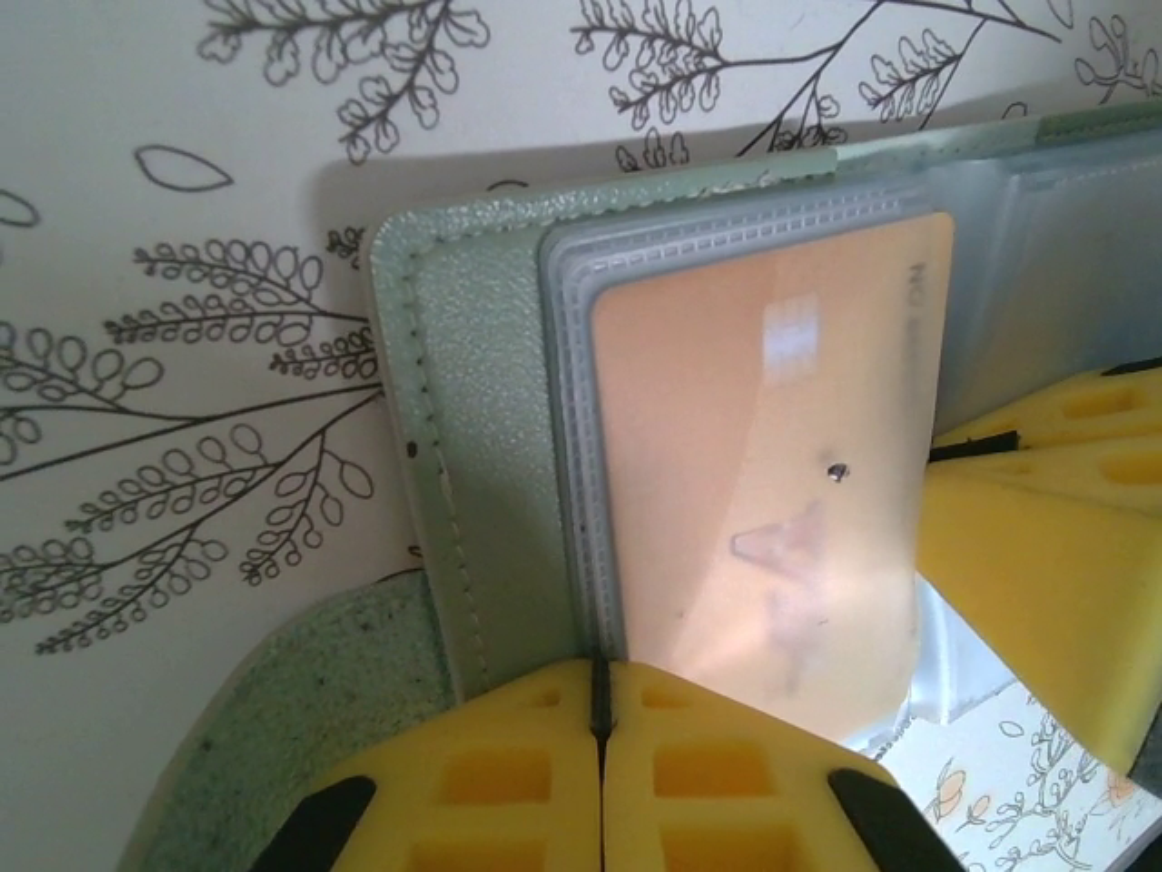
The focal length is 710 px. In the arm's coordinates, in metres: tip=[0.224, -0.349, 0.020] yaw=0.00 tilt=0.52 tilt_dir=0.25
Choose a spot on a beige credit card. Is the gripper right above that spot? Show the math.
Beige credit card: pixel (768, 380)
Spot straight below the gripper: (580, 672)
Gap right in the picture ≈ 0.022 m
Gap up in the picture ≈ 0.041 m
Picture right, in the arm's axes = (cos(yaw), sin(yaw)) = (cos(0.00), sin(0.00)) = (1.000, 0.000)
Picture up, in the arm's axes = (-sin(yaw), cos(yaw)) = (0.000, 1.000)
Move = gap right × picture right + gap up × picture up = 0.022 × (1.000, 0.000) + 0.041 × (0.000, 1.000) = (0.022, 0.041) m
Goal = tip + move = (0.224, -0.349) + (0.022, 0.041) = (0.246, -0.308) m
Length of the move = √(0.022² + 0.041²) = 0.047 m
Lined up (within 0.02 m)? 0.047 ≥ 0.02, so no
